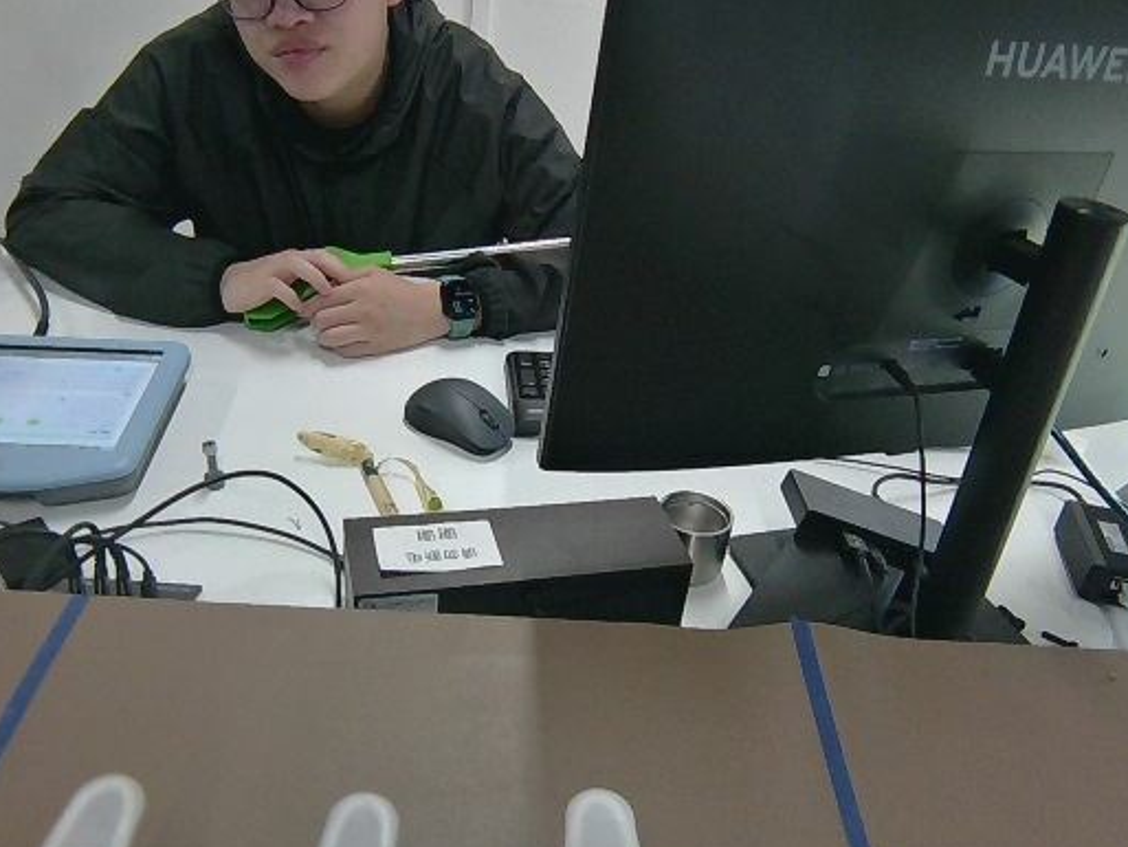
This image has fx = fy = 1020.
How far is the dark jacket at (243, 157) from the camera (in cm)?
107.7
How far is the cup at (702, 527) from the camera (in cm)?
77.7
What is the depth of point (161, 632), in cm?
53.4
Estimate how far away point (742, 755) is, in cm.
50.5
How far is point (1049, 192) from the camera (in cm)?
60.6
